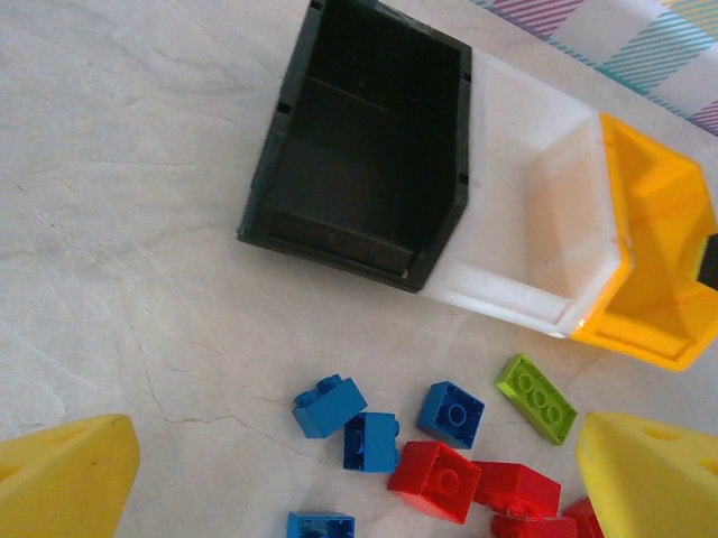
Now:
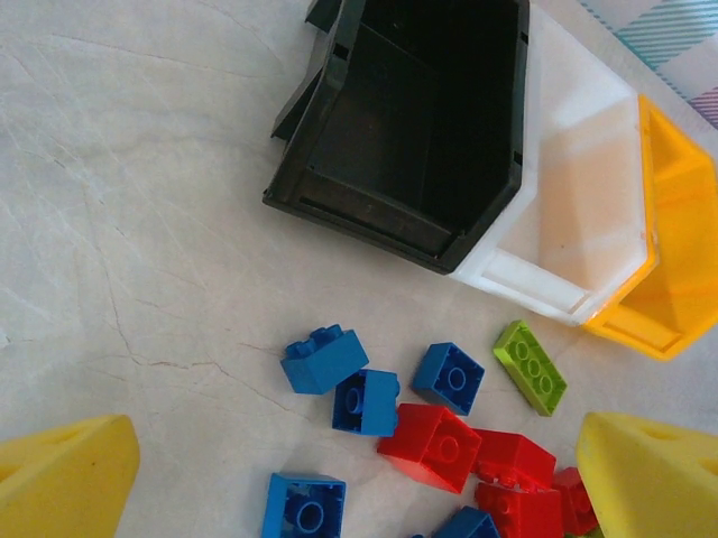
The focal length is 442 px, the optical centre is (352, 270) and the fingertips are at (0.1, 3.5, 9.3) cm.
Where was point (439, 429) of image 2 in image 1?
[438, 463]
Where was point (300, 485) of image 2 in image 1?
[312, 522]
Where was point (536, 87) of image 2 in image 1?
[482, 117]
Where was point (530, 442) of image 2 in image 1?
[530, 470]
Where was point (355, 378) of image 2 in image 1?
[356, 421]
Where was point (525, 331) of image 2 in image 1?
[527, 363]
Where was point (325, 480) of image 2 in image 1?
[336, 516]
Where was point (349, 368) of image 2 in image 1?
[349, 412]
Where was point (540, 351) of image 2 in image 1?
[545, 381]
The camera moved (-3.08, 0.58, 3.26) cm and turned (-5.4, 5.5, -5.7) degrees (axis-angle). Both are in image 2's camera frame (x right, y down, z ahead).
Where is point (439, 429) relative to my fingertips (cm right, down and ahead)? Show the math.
Match in image 1: (438, 463)
Lens distortion: small
With the camera's turn undone = (438, 463) rotated by (5.4, -5.5, 5.7) degrees = (376, 418)
Shift in x = 376 - 439 = -63 px
Pixels from centre = 376 - 352 = 24 px
Depth = (focal length * move right - pixels from centre * move ahead) / shift = (442 * (-3.08) - 24 * 3.26) / (-63) = (-1361.36 - 78.24) / (-63) = -1439.6 / (-63) = 22.9 cm
Right of the camera = (x - centre x) * depth / focal length = (439 - 352) * 22.9 / 442 = 4.5 cm
Down from the camera = (y - centre y) * depth / focal length = (429 - 270) * 22.9 / 442 = 8.2 cm
Offset = (right, down, depth) - fingertips = (4.5, 8.2, 22.9) - (0.1, 3.5, 9.3) = (4.4, 4.7, 13.6) cm
Between the fingers? no
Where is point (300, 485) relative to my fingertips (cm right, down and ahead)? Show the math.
Match in image 1: (312, 522)
Lens distortion: small
With the camera's turn undone = (312, 522) rotated by (5.4, -5.5, 5.7) degrees = (249, 466)
Shift in x = 249 - 300 = -51 px
Pixels from centre = 249 - 352 = -103 px
Depth = (focal length * move right - pixels from centre * move ahead) / shift = (442 * (-3.08) - (-103) * 3.26) / (-51) = (-1361.36 - (-335.78)) / (-51) = -1025.58 / (-51) = 20.1 cm
Right of the camera = (x - centre x) * depth / focal length = (300 - 352) * 20.1 / 442 = -2.4 cm
Down from the camera = (y - centre y) * depth / focal length = (485 - 270) * 20.1 / 442 = 9.8 cm
Offset = (right, down, depth) - fingertips = (-2.4, 9.8, 20.1) - (0.1, 3.5, 9.3) = (-2.5, 6.3, 10.8) cm
Between the fingers? no
